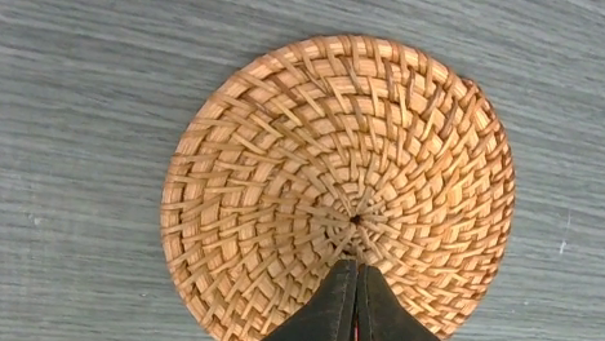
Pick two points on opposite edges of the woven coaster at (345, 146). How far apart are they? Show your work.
Actual span ≈ 10.4 cm
Opposite edges: (163, 202), (513, 178)
Apparent span = √((513 − 163)² + (202 − 178)²) = 351 px
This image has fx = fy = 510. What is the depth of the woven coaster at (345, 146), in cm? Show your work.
Distance from the camera = focal length × actual span ÷ apparent span = 510 × 10.4 ÷ 351 = 15.1 cm
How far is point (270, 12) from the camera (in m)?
0.131
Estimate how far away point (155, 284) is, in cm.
14.5
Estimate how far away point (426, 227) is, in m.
0.155
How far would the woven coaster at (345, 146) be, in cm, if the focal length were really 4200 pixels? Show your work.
Distance from the camera = focal length × actual span ÷ apparent span = 4200 × 10.4 ÷ 351 = 124.4 cm
